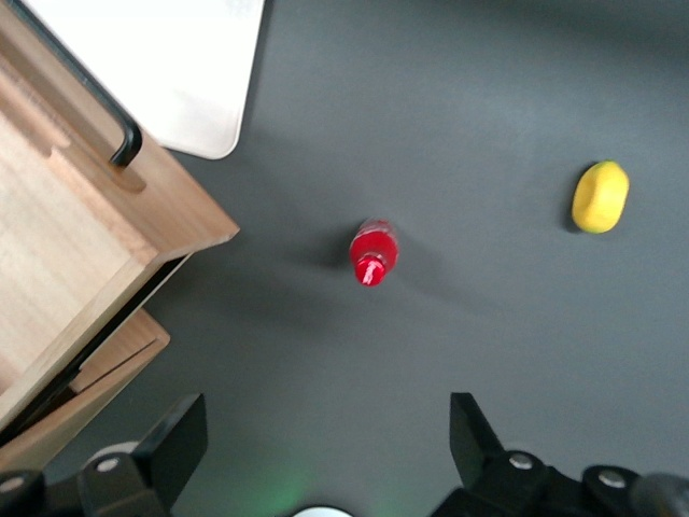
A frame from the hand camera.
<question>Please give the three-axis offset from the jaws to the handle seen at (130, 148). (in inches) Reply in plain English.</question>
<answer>6 inches left, 4 inches up and 6 inches forward to reach the handle seen at (130, 148).</answer>
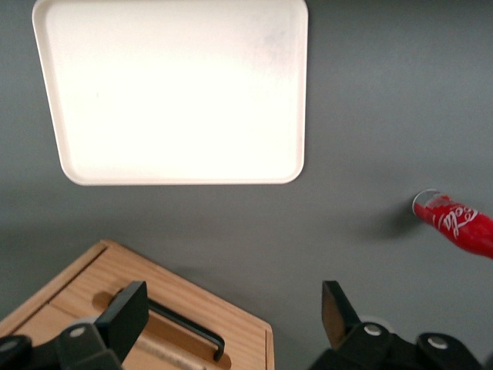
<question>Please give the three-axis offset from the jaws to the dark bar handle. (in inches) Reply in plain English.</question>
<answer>4 inches left, 6 inches down and 9 inches forward to reach the dark bar handle.</answer>
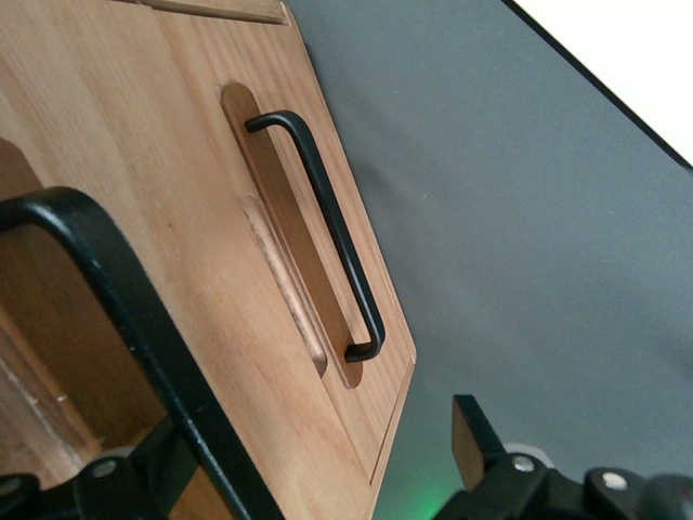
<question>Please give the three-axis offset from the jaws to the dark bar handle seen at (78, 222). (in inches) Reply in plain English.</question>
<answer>2 inches left, 3 inches up and 2 inches back to reach the dark bar handle seen at (78, 222).</answer>
